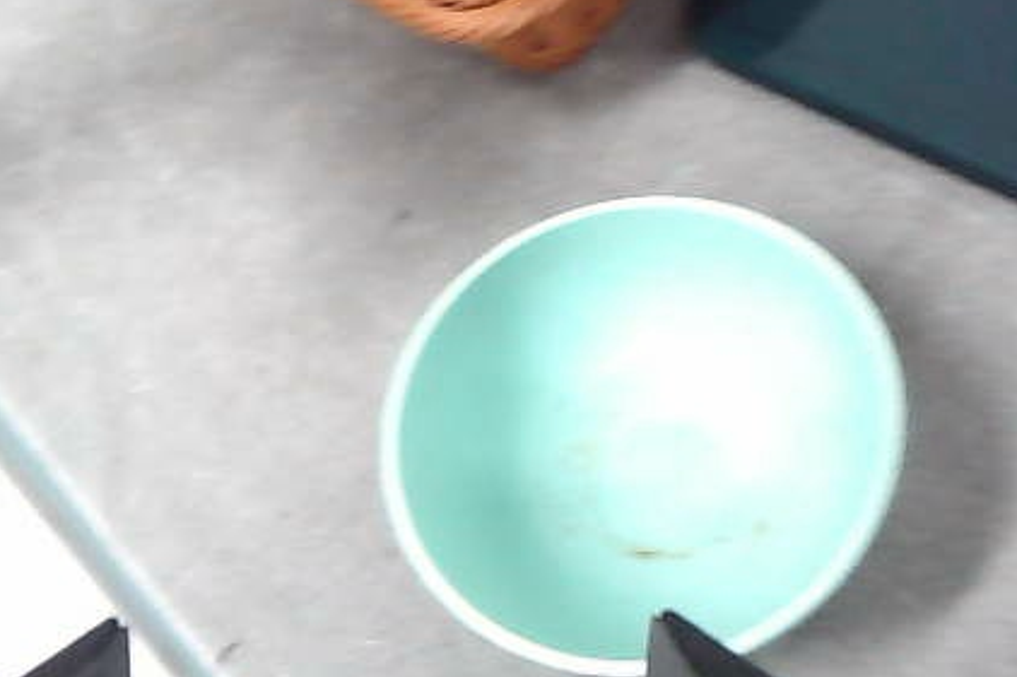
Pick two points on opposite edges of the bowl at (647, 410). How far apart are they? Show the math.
Actual size: about 12.1 cm
Edges: (383, 491), (901, 376)
Apparent size = sqrt((901 - 383)^2 + (491 - 376)^2) = 531 px
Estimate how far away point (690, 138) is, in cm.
34.0
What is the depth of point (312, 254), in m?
0.383
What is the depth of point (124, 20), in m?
0.480
